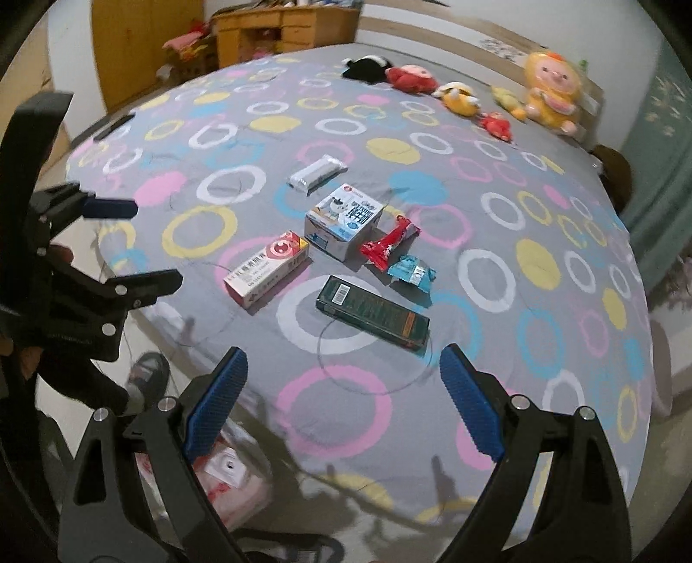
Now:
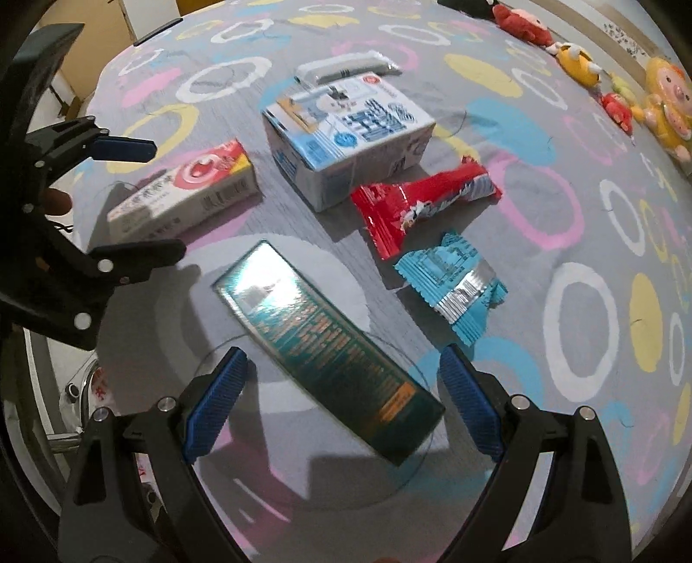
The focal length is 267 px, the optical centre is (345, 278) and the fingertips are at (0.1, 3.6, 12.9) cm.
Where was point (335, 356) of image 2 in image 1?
[381, 310]
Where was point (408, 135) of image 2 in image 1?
[374, 217]
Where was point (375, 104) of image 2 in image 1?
[356, 204]
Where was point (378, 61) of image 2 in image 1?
[334, 165]
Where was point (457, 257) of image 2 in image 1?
[410, 261]
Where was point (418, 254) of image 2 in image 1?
[394, 265]
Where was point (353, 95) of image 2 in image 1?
[344, 200]
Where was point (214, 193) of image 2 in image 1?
[293, 260]
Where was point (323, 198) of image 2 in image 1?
[346, 253]
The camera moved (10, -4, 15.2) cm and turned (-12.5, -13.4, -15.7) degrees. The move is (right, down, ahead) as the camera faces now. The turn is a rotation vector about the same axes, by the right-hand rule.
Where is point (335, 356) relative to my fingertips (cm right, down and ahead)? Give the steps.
Match in image 1: (381, 310)
Lens distortion: small
Corrected for the turn = (381, 310) rotated by (12.5, 13.4, 15.7) degrees = (444, 270)
Shift in x = 444 - 335 = 109 px
Pixels from centre = 444 - 345 = 99 px
Depth = (focal length * move right - pixels from centre * move ahead) / shift = (267 * 10 - 99 * 15.2) / 109 = (2670 - 1504.8) / 109 = 1165.2 / 109 = 10.7 cm
Right of the camera = (x - centre x) * depth / focal length = (335 - 345) * 10.7 / 267 = -0.4 cm
Down from the camera = (y - centre y) * depth / focal length = (356 - 278) * 10.7 / 267 = 3.1 cm
From the fingertips = (right, down, depth) - fingertips = (-0.4, 3.1, 10.7) - (0.1, 3.6, 12.9) = (-0.5, -0.5, -2.2) cm
Between the fingers? yes
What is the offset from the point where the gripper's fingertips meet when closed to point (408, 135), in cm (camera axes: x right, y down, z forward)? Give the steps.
Match in image 1: (374, 217)
Lens distortion: too large to triangulate
Estimated depth: about 12.8 cm
Right of the camera: about 3.4 cm
Down from the camera: about -7.8 cm
From the fingertips = (right, down, depth) - fingertips = (3.4, -7.8, 12.8) - (0.1, 3.6, 12.9) = (3.3, -11.4, -0.1) cm
Between the fingers? no
